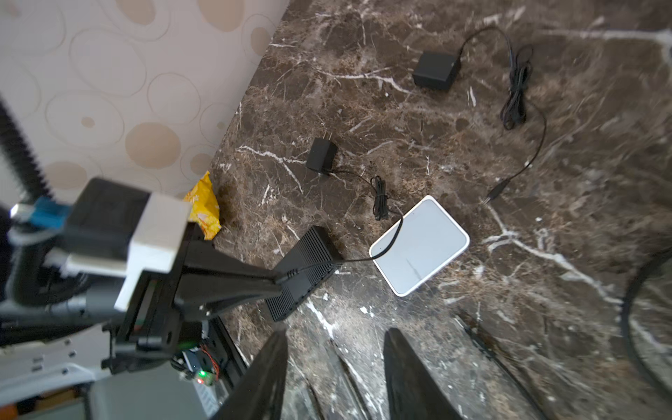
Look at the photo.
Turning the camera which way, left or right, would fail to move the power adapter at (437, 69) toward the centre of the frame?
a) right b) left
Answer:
b)
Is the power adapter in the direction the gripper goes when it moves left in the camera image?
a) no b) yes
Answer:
a)
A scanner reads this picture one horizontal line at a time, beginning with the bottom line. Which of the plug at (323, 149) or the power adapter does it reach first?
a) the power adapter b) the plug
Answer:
b)
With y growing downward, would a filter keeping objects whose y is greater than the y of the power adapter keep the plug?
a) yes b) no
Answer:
a)
